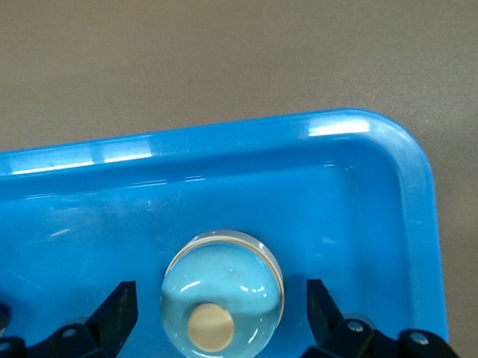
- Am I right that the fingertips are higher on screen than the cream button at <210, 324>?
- Yes.
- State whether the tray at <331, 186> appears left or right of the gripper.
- Right.
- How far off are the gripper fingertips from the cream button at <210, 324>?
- 4.6 centimeters.
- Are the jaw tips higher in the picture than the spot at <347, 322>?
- Yes.
